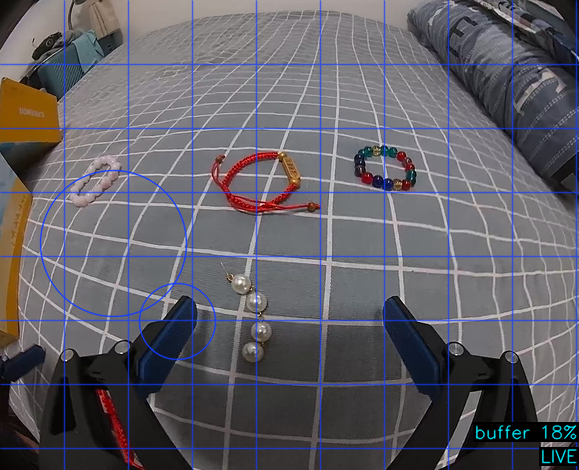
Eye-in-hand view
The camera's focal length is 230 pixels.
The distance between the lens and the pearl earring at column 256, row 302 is 13cm.
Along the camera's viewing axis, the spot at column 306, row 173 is 19cm out.
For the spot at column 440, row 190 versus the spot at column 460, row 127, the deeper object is the spot at column 460, row 127.
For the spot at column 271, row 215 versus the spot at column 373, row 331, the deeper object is the spot at column 271, row 215.
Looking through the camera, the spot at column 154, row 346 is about 7cm away.
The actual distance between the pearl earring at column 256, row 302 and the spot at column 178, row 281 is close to 5cm.
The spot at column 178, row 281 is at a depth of 14cm.
